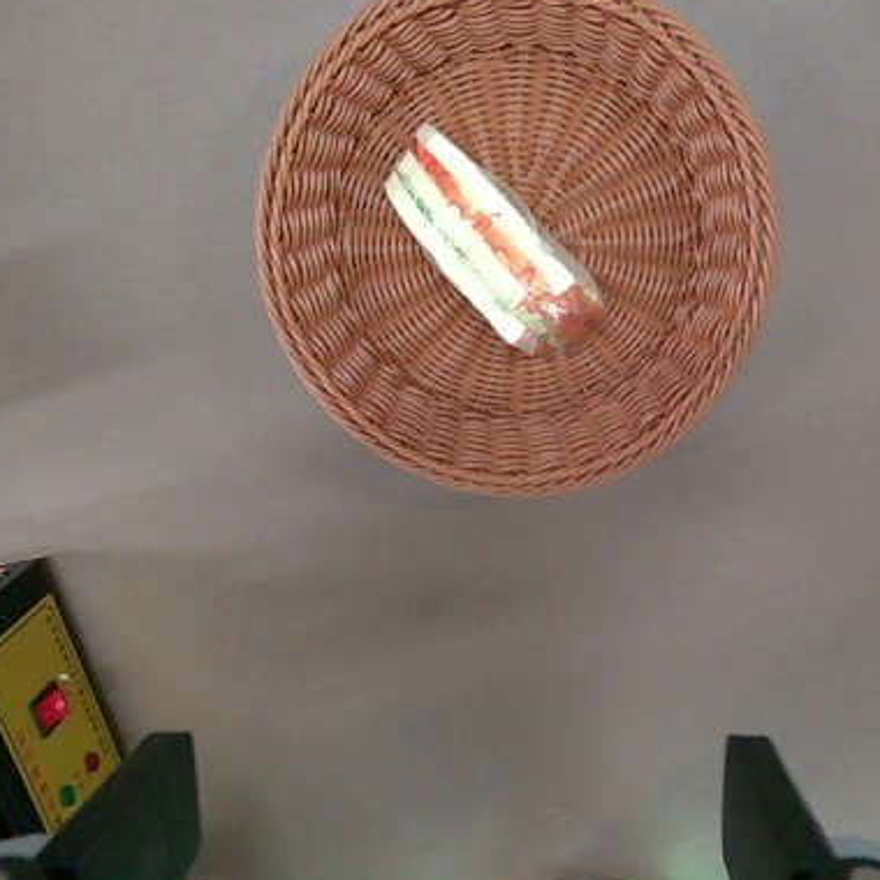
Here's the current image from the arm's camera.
1. Move the jaws to point at the basket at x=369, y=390: how far each way, in centimeters?
Left: 8.6 centimeters and up: 3.1 centimeters.
2. If the hand keeps moving straight where it points, how far until the fingertips are level with the basket, in centimeters?
About 39.5 centimeters.
